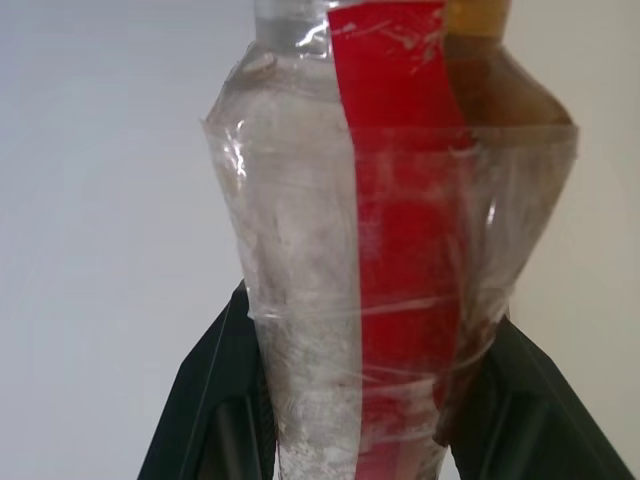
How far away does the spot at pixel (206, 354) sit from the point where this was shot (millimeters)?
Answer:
68
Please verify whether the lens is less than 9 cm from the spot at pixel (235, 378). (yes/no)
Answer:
yes
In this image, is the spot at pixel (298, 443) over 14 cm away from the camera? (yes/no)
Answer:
no
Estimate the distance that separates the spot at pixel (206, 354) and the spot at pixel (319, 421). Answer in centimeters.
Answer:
2.3
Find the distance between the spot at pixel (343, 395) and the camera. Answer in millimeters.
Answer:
65
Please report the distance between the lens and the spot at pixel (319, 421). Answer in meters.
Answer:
0.069
